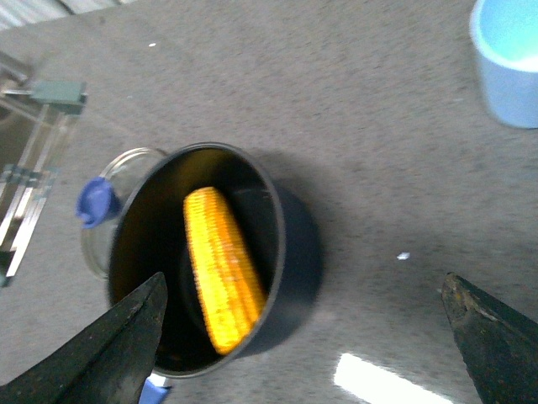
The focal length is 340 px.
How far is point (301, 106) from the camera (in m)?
0.34
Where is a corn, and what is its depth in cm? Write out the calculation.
Location: (229, 286)
Edge pixels: (194, 276), (251, 261)
Size in the image = √((251 - 194)² + (276 - 261)²) = 59 px
Real size ≈ 4.8 cm
Depth = focal length × real size / size in the image = 340 × 4.8 / 59 = 27.7 cm
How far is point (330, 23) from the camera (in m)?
0.35
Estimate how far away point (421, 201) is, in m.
0.25
